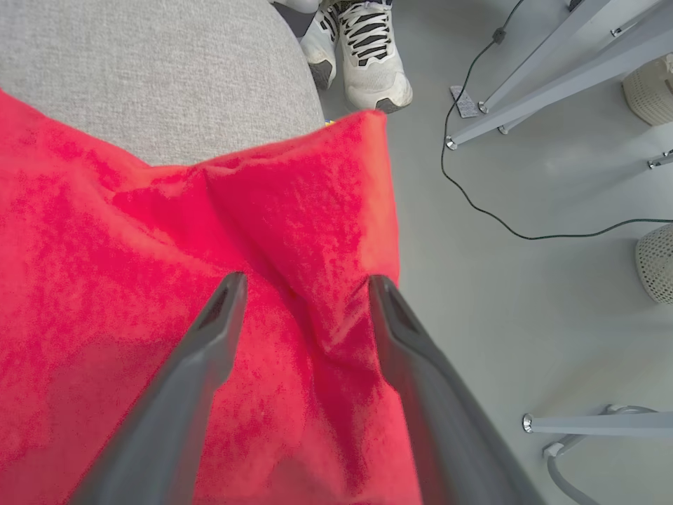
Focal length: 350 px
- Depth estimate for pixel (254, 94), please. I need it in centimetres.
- Looks like 22.9 cm.
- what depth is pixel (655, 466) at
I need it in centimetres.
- Approximately 92.9 cm.
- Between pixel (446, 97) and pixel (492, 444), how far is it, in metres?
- That's roughly 1.083 m.
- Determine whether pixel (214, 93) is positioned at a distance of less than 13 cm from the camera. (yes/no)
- No.
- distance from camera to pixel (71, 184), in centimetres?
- Around 13.8 cm.
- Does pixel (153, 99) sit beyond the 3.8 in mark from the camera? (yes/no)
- Yes.
